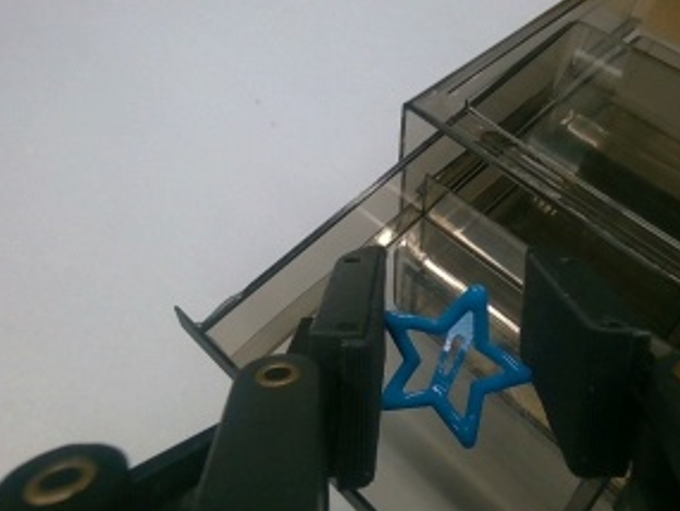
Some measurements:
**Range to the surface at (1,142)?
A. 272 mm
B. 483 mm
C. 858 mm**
A. 272 mm

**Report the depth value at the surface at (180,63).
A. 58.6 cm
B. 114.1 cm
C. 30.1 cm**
C. 30.1 cm

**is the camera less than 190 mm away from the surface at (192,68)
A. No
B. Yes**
A. No

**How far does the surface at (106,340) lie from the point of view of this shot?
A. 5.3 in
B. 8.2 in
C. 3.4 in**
B. 8.2 in

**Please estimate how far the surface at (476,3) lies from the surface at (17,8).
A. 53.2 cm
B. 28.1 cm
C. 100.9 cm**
B. 28.1 cm

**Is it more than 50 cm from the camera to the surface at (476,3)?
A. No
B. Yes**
A. No

